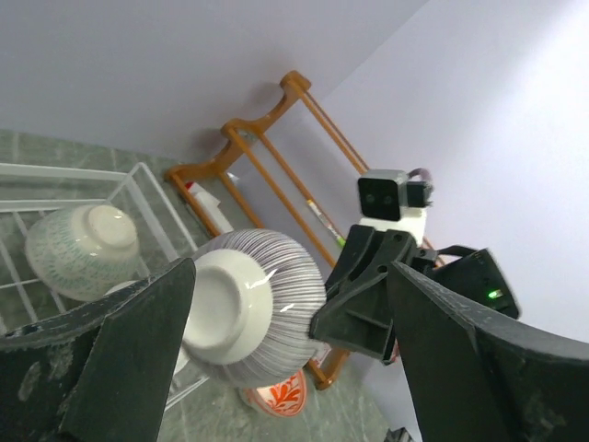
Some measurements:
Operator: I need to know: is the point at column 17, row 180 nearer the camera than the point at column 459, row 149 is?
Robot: yes
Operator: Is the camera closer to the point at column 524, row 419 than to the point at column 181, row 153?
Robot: yes
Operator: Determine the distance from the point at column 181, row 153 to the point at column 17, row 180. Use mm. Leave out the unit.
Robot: 347
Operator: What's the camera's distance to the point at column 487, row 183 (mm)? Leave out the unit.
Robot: 705
